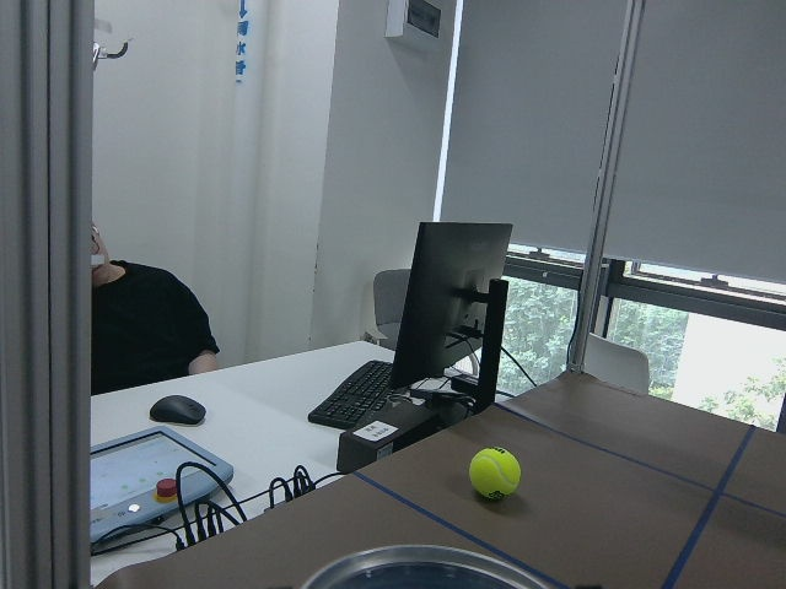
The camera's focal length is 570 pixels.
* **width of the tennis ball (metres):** 0.07
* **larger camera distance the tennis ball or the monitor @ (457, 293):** monitor
